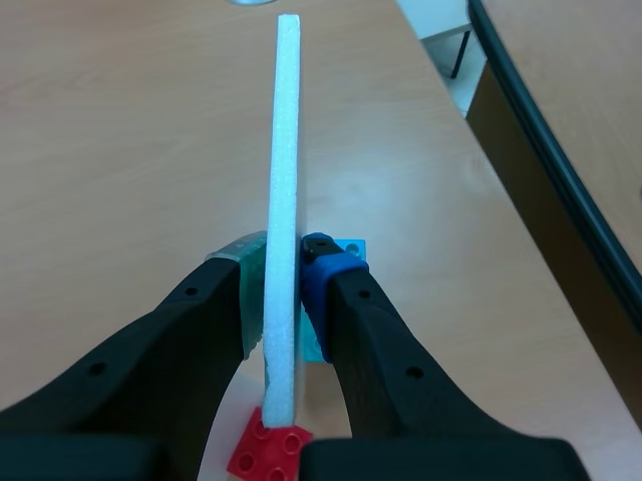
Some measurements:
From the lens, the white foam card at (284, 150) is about 10 centimeters away.
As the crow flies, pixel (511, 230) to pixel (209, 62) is 29 centimeters.
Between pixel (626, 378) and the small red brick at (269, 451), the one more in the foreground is the small red brick at (269, 451).
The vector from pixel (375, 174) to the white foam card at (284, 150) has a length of 20 centimeters.
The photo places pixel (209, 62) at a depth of 35 centimeters.
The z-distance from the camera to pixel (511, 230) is 26 centimeters.
